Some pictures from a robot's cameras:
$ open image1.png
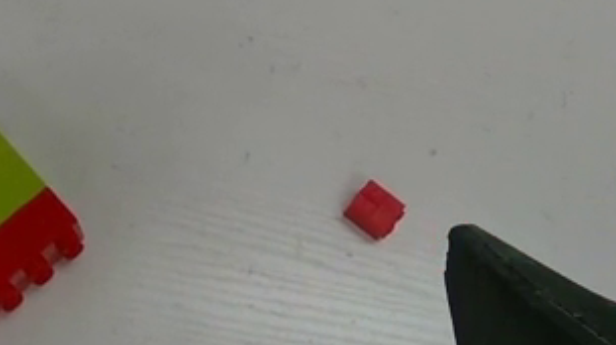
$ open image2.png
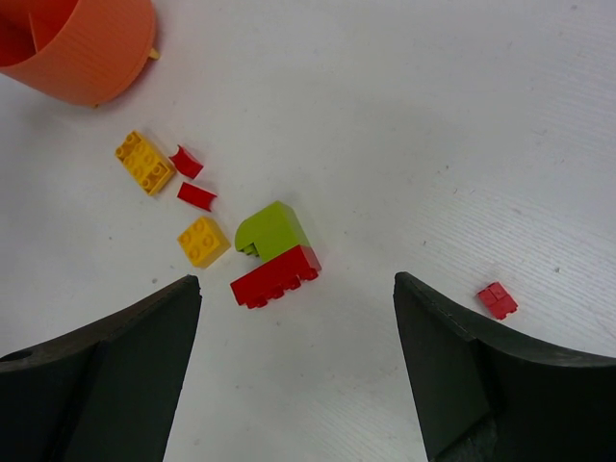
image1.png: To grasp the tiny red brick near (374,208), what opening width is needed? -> 0.022 metres
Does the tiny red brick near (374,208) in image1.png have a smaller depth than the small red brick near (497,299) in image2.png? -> No
